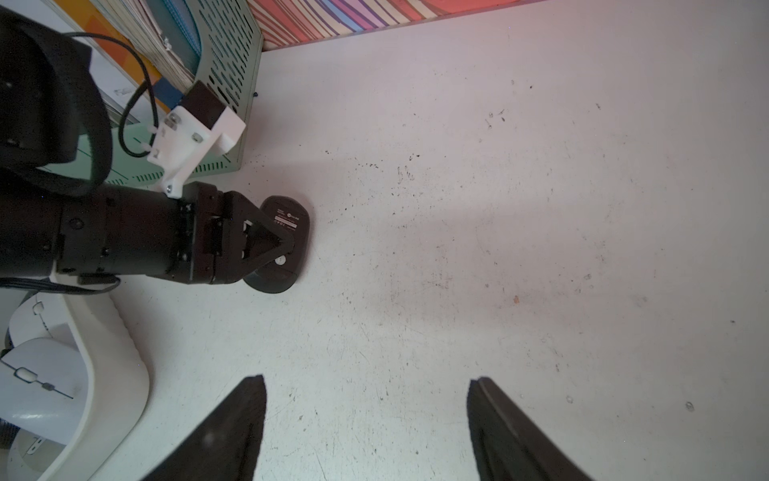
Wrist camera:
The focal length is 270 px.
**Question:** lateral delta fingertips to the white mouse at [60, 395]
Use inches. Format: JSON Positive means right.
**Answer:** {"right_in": -10.7}

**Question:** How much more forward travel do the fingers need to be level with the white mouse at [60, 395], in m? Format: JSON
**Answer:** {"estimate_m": 0.088}

